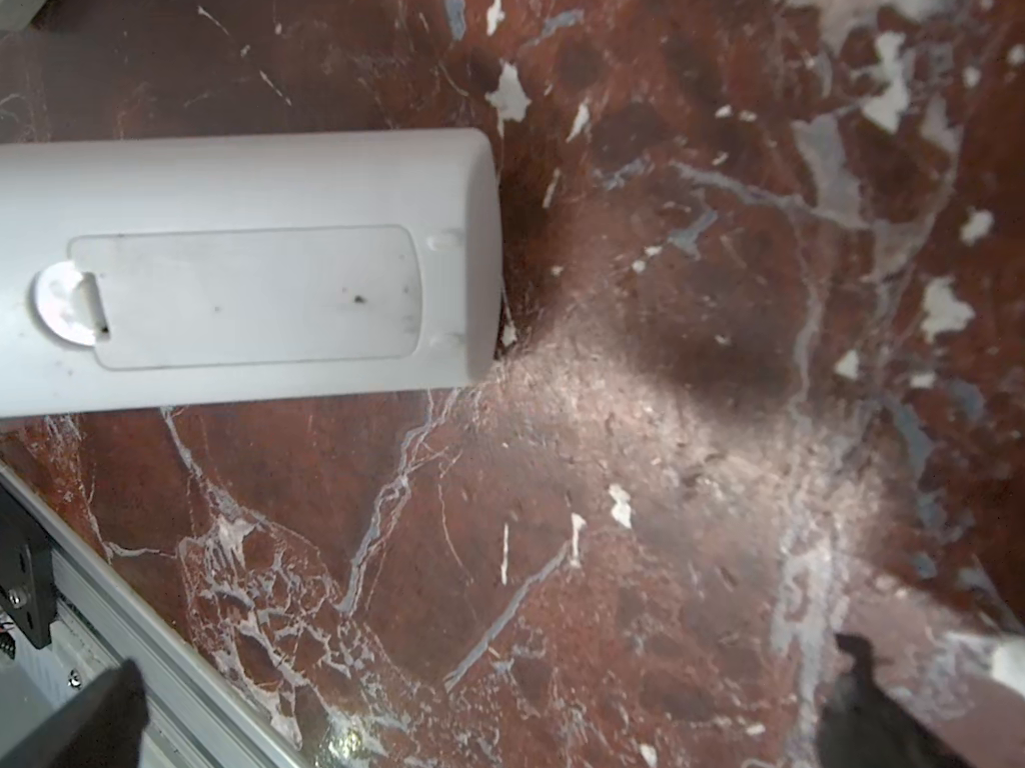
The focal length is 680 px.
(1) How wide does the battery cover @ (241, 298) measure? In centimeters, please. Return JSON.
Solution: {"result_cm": 2.4}
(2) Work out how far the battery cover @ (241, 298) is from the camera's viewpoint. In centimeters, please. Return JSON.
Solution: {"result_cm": 12.1}
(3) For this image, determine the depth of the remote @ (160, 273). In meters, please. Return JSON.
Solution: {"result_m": 0.119}
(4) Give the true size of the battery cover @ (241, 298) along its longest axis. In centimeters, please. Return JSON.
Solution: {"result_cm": 5.7}
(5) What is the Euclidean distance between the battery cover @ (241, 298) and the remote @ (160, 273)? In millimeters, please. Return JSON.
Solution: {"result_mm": 14}
